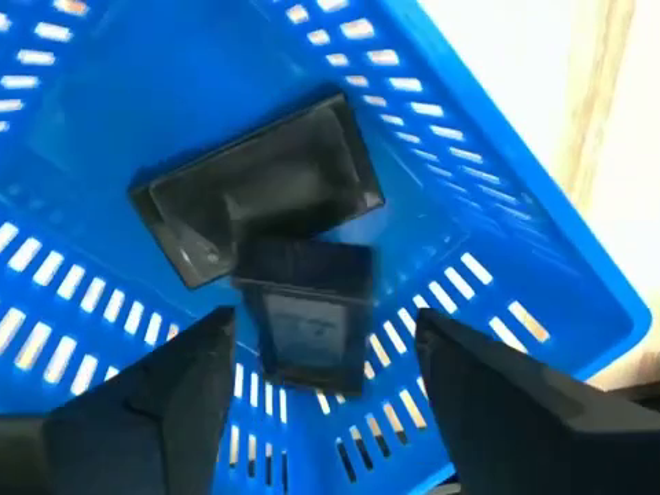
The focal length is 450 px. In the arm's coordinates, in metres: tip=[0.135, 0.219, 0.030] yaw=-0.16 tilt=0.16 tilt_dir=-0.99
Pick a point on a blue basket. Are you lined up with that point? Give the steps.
Blue basket: pixel (17, 293)
Going straight down, the gripper lands at: (322, 306)
Gap right in the image ≈ -0.077 m
Gap up in the image ≈ 0.005 m
Image right, in the arm's axes = (cos(yaw), sin(yaw)) = (cos(-0.16), sin(-0.16)) = (0.987, -0.159)
Image up, in the arm's axes = (-sin(yaw), cos(yaw)) = (0.159, 0.987)
Move = gap right * image right + gap up * image up = -0.077 * (0.987, -0.159) + 0.005 * (0.159, 0.987) = (-0.075, 0.017) m
Goal = tip + move = (0.135, 0.219) + (-0.075, 0.017) = (0.060, 0.236) m
Distance to move = sqrt((-0.075)^2 + 0.017^2) = 0.077 m
Lined up (within 0.02 m)? 0.077 >= 0.02, so no
